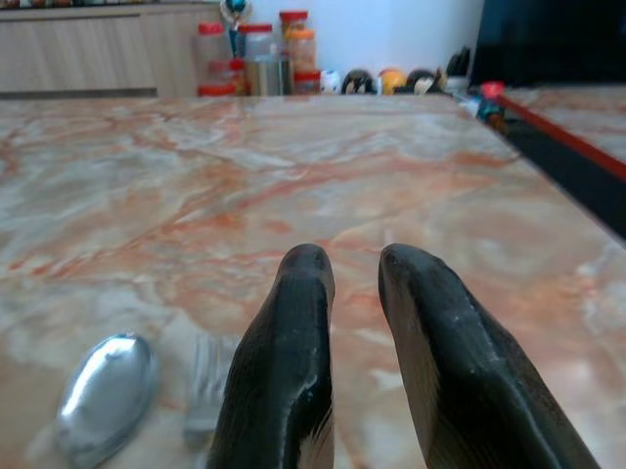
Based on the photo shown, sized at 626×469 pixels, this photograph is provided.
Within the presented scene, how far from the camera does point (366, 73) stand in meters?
1.18

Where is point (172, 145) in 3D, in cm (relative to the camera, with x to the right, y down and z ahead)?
(-17.5, -10.6, 48.1)

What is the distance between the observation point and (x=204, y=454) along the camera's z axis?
14.8 cm

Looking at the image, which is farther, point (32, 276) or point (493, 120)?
point (493, 120)

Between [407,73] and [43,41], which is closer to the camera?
[43,41]

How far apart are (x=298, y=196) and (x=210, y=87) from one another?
0.78m

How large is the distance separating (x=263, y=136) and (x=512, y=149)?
0.966 feet

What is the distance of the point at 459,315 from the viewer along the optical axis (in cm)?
6.6

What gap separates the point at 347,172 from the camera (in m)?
0.39

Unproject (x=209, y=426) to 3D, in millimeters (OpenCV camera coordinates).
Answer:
(-42, 79, 157)

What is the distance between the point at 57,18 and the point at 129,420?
863mm

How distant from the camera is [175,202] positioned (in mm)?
341

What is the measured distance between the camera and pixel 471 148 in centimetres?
44.7

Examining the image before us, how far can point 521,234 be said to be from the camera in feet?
0.92

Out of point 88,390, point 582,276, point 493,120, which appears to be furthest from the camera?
point 493,120

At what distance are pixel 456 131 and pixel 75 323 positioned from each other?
46.0 cm

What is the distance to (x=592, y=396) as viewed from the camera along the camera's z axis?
0.17m

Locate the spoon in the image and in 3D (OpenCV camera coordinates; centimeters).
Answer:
(106,396), at (-8.4, 6.6, 15.7)
